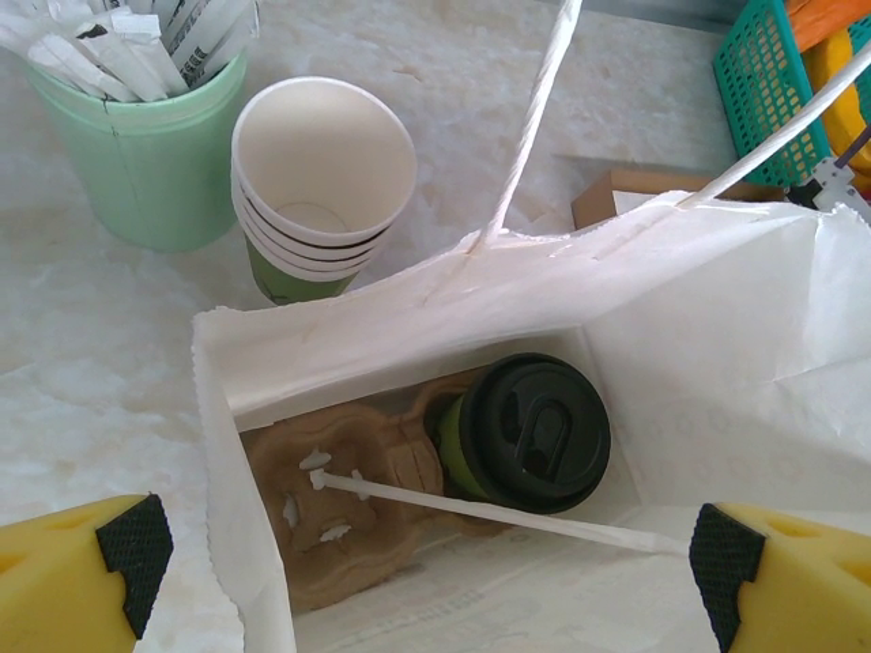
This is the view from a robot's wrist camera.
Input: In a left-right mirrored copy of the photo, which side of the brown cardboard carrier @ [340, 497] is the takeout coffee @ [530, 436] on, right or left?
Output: left
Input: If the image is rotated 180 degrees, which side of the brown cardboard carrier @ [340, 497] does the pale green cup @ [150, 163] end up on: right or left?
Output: right
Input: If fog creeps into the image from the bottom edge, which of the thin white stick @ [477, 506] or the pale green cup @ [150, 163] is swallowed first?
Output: the thin white stick
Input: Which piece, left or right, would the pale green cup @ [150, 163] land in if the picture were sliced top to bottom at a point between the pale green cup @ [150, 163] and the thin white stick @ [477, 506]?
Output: left
